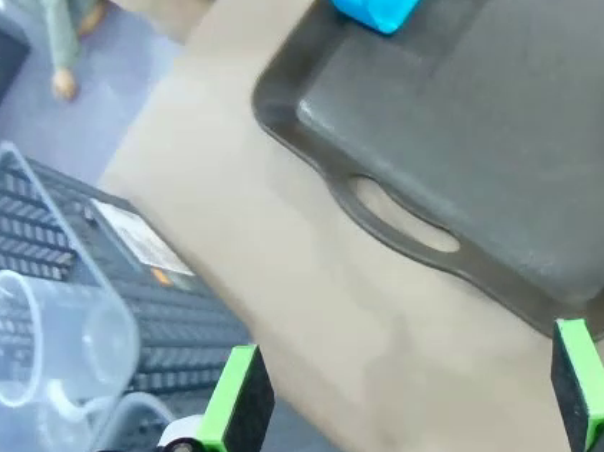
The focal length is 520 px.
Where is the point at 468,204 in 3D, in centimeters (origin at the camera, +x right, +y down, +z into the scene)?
(10.2, -1.3, 31.0)

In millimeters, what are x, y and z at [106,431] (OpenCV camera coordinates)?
(-106, 109, 253)

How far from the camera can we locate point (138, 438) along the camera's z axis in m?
0.270

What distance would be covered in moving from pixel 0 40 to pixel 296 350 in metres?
2.625

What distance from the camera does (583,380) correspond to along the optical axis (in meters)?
0.102

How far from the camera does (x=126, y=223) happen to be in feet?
1.282

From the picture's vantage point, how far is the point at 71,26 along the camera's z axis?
1.921m

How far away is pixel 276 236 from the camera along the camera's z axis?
1.233 ft

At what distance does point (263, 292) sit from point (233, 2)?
0.258 meters

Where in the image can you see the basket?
[114, 238]

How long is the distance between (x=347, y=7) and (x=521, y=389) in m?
0.272

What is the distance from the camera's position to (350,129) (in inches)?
14.03

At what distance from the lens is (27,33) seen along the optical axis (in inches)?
93.44

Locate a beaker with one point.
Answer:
[53,336]

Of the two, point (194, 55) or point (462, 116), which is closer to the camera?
point (462, 116)

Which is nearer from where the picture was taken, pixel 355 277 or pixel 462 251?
pixel 462 251

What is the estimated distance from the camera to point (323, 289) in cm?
35.2

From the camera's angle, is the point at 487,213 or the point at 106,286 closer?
the point at 106,286
